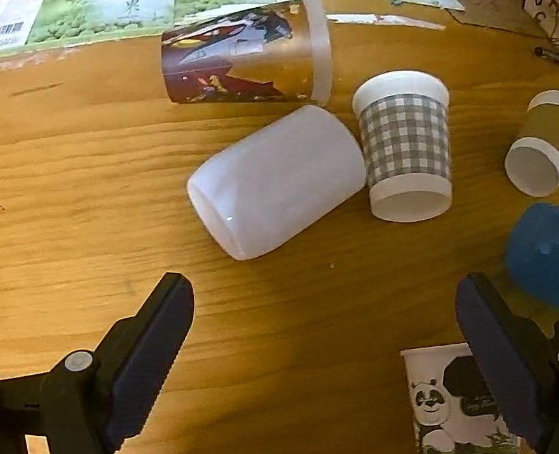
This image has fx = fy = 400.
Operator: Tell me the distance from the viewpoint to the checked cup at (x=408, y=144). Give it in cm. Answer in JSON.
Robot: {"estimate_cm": 22.8}
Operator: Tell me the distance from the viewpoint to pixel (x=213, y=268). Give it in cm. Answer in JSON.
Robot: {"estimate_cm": 23.5}
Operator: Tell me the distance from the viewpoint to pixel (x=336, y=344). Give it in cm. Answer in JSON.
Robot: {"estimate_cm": 22.5}
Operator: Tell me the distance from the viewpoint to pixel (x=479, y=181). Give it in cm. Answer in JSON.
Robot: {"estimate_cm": 29.6}
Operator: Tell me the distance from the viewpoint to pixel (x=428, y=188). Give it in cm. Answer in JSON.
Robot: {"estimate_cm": 22.1}
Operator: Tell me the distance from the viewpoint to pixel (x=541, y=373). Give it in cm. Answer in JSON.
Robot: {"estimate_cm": 6.6}
